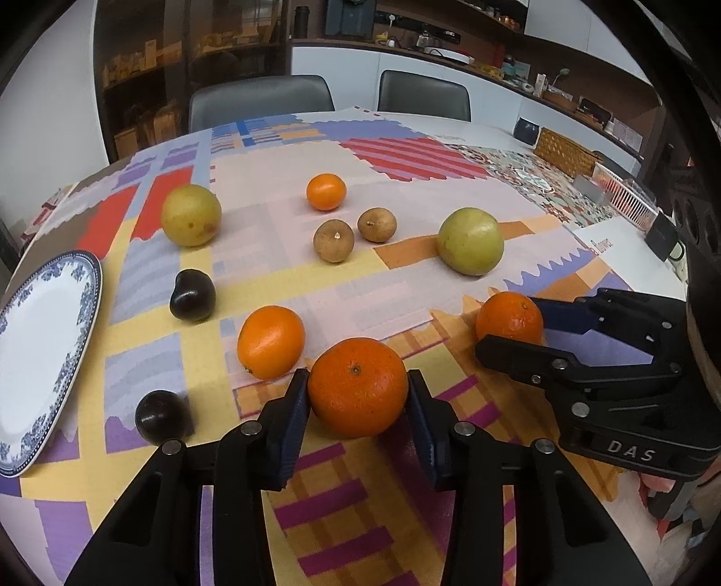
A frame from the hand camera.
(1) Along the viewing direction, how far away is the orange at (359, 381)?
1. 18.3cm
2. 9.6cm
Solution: 2. 9.6cm
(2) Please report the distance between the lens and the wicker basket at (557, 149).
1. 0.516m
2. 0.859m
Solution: 1. 0.516m
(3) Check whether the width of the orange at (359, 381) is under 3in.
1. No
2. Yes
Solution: 2. Yes
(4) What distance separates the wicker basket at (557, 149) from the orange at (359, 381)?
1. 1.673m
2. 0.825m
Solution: 2. 0.825m
